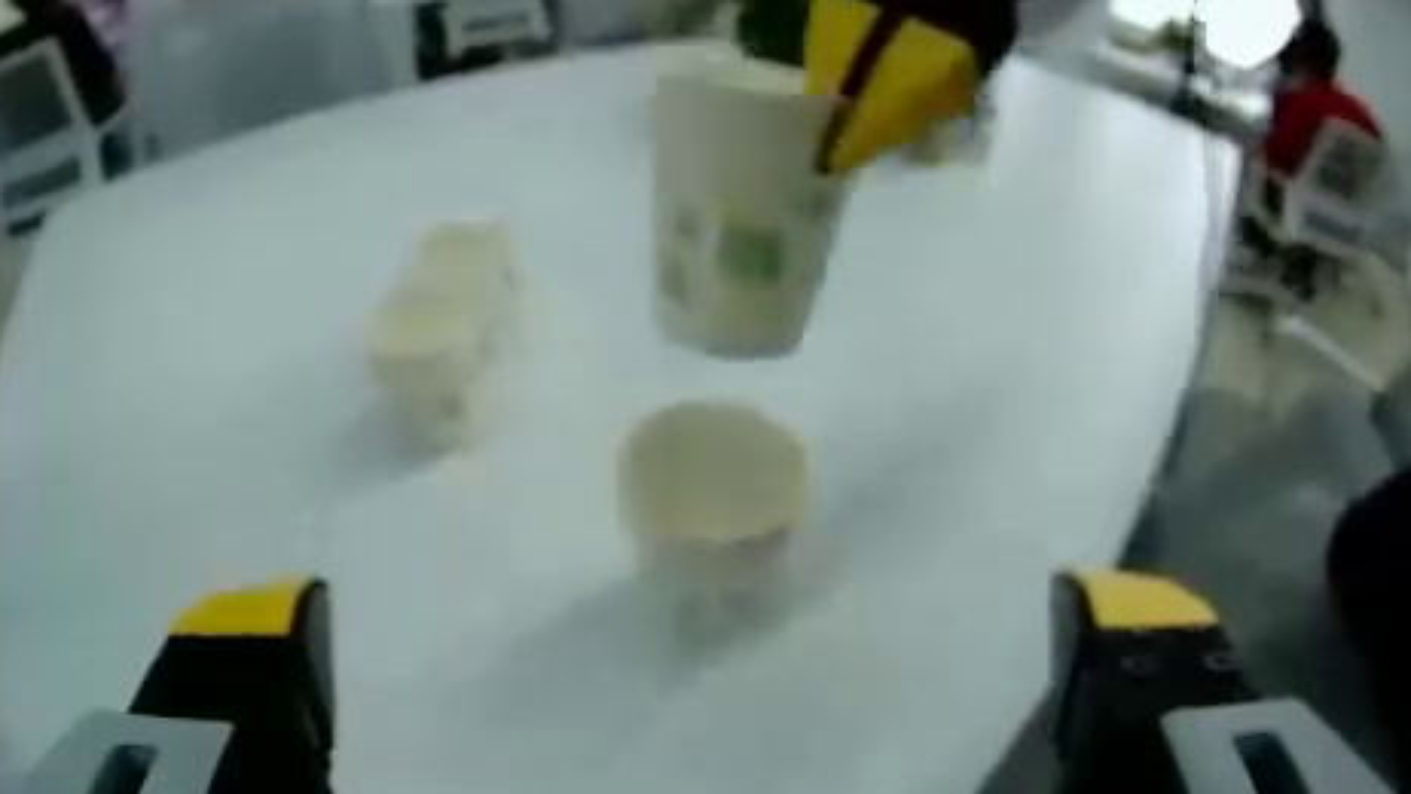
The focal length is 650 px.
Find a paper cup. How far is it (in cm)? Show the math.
Location: (746, 221)
Opposite edges: (655, 203), (841, 203)
Size in the image = 841 - 655 = 186 px
Physical size ≈ 5.3 cm
Depth = focal length * physical size / size in the image = 650 * 5.3 / 186 = 18.5 cm
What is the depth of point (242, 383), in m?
0.404
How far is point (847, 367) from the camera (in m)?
0.454
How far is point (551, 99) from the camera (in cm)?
100.5
